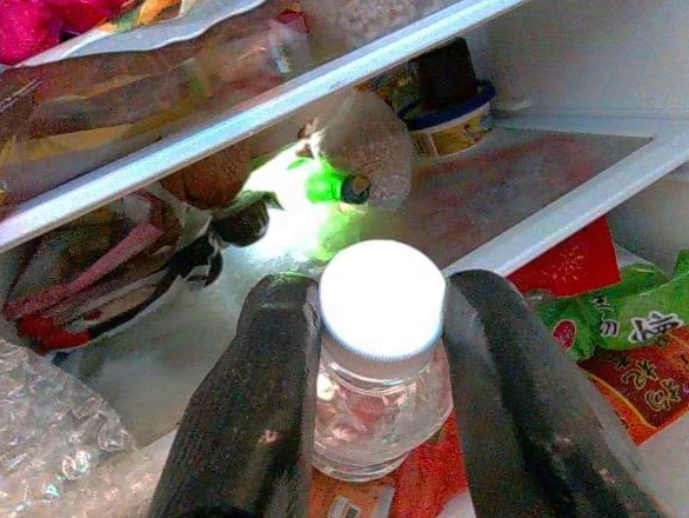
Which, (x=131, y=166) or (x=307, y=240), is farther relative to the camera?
(x=307, y=240)

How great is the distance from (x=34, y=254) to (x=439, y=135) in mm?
424

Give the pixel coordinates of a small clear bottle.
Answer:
[374,394]

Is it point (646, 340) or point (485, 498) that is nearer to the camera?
point (485, 498)

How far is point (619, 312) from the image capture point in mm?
370

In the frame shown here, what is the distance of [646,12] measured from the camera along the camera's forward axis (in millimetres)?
356

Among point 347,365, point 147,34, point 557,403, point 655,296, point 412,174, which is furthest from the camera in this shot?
point 412,174

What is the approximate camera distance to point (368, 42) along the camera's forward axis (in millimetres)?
232

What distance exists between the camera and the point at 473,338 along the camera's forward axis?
7.8 cm

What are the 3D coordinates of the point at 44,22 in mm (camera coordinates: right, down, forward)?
(-120, -95, 193)

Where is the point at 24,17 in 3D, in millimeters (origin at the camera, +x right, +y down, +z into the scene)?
(-125, -94, 188)

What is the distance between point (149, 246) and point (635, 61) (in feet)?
1.460

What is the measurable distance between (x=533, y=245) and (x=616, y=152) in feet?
0.427

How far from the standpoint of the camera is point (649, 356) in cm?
39.9

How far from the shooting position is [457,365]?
8.6cm

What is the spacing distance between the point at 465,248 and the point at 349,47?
0.166 meters

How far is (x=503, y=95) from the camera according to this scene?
1.699ft

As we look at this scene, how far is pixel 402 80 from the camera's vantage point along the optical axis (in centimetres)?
55.0
